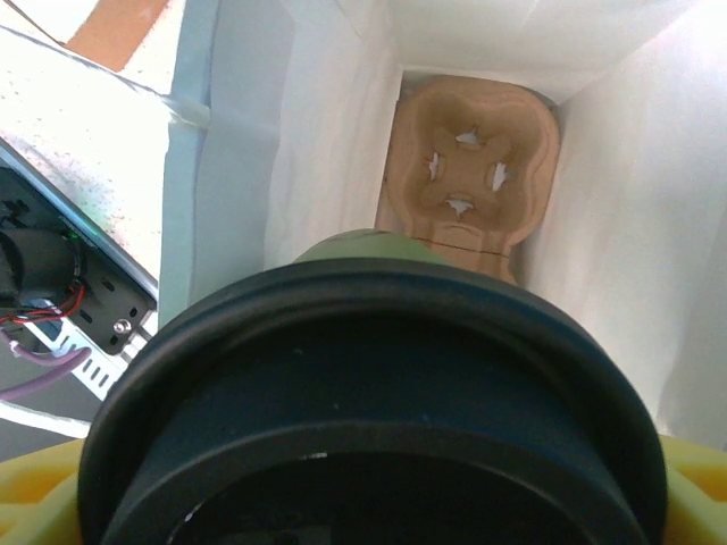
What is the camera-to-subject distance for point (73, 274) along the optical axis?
393mm

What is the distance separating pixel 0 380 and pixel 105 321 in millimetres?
162

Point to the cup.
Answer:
(354, 245)

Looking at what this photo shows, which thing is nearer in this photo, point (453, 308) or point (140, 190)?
point (453, 308)

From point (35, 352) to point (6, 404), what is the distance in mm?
74

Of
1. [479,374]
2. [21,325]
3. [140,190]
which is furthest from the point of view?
[21,325]

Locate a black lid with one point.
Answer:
(375,397)

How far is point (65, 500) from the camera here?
0.071 meters

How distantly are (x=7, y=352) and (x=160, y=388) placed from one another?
1.700ft

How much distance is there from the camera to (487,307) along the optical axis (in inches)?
2.36

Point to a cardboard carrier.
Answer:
(466, 182)

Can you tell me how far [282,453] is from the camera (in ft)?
0.174

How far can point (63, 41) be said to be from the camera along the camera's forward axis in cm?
32.8

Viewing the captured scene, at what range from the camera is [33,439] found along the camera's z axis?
45.8 centimetres

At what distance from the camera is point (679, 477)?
7.3 centimetres

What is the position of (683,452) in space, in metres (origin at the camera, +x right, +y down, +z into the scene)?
(0.052, 0.029, 0.072)

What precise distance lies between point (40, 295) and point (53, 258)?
1.31 inches

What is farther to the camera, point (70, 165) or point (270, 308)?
point (70, 165)

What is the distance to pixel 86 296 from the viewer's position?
40.9 cm

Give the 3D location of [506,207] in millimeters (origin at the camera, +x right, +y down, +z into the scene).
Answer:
(108, -54, 342)
